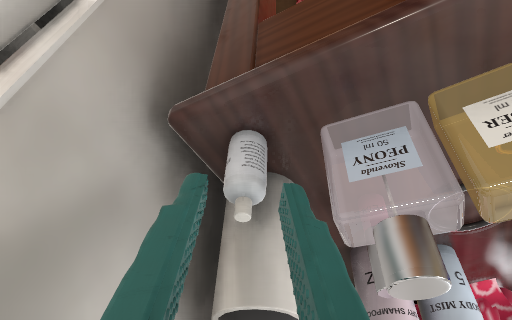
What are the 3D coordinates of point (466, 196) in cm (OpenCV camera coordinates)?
(17.1, 3.0, 25.6)

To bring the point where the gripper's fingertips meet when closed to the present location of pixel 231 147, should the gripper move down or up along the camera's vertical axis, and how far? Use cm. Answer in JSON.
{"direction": "up", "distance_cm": 2.6}

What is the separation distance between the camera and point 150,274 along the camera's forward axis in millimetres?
88

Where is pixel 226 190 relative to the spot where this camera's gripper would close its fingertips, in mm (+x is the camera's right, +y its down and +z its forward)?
(-11, 1, 20)

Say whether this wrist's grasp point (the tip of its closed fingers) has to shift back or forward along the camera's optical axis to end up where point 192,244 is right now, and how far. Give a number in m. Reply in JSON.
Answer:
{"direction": "back", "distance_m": 0.049}

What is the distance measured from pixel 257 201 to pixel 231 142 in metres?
0.045

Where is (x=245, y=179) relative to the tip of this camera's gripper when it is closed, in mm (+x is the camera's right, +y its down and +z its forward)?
(0, -6, 15)

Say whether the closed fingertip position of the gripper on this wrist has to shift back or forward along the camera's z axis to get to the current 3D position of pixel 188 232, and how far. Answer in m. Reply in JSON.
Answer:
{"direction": "back", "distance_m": 0.056}

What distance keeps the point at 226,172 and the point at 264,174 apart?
0.023 m

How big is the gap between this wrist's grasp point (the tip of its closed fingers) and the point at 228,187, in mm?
21

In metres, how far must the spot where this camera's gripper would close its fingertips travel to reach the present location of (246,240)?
0.051

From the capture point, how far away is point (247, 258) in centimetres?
19.6

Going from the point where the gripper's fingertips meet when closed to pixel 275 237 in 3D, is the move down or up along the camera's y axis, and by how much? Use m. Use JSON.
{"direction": "down", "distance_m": 0.033}

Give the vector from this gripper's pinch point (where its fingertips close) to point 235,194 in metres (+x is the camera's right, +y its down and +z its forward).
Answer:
(-0.006, 0.003, 0.018)

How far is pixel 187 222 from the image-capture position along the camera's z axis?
117 mm

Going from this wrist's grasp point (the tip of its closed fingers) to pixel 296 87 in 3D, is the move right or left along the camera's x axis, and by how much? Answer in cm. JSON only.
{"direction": "right", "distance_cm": 3.0}

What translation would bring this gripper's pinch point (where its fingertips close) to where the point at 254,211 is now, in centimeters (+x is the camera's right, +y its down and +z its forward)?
(0.5, 1.8, 5.1)

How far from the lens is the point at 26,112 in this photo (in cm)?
15.0

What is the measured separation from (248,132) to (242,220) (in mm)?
60

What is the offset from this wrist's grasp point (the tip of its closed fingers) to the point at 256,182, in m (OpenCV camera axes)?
(0.007, -0.004, 0.017)
